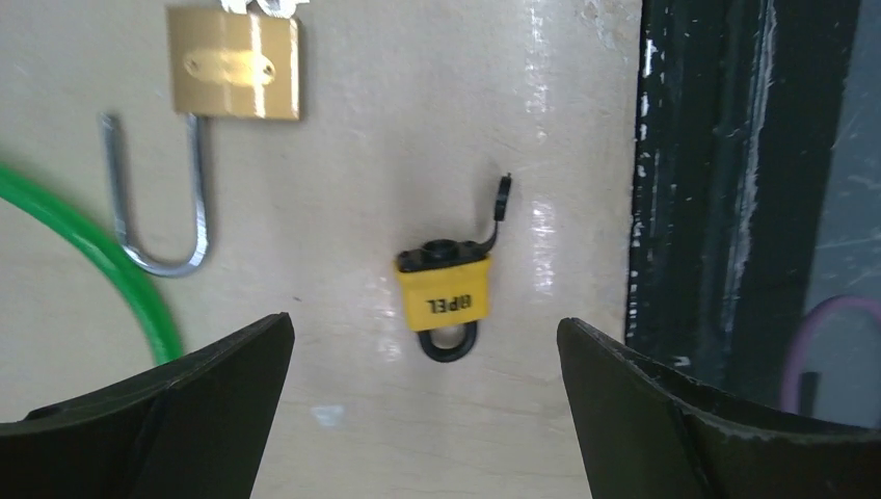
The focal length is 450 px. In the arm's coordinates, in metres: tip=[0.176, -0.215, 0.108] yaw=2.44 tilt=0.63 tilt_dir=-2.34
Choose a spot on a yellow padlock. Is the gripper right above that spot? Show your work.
Yellow padlock: pixel (442, 270)
Spot straight below the gripper: (422, 273)
Gap right in the image ~ 0.010 m
Gap up in the image ~ 0.001 m
Image right, in the arm's axes = (cos(yaw), sin(yaw)) = (cos(2.44), sin(2.44)) = (-0.764, 0.645)
Image up, in the arm's axes = (-sin(yaw), cos(yaw)) = (-0.645, -0.764)
Move = gap right * image right + gap up * image up = 0.010 * (-0.764, 0.645) + 0.001 * (-0.645, -0.764) = (-0.008, 0.006) m
Target = tip + move = (0.176, -0.215) + (-0.008, 0.006) = (0.168, -0.209) m
Length of the move = sqrt((-0.008)**2 + 0.006**2) = 0.010 m
Lined up (within 0.02 m)? 0.010 < 0.02, so yes
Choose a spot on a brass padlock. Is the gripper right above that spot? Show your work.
Brass padlock: pixel (234, 51)
Spot straight below the gripper: (422, 273)
Gap right in the image ~ -0.083 m
Gap up in the image ~ 0.100 m
Image right, in the arm's axes = (cos(yaw), sin(yaw)) = (cos(2.44), sin(2.44)) = (-0.764, 0.645)
Image up, in the arm's axes = (-sin(yaw), cos(yaw)) = (-0.645, -0.764)
Move = gap right * image right + gap up * image up = -0.083 * (-0.764, 0.645) + 0.100 * (-0.645, -0.764) = (-0.001, -0.130) m
Target = tip + move = (0.176, -0.215) + (-0.001, -0.130) = (0.175, -0.345) m
Length of the move = sqrt((-0.001)**2 + (-0.130)**2) = 0.130 m
Lined up (within 0.02 m)? 0.130 >= 0.02, so no
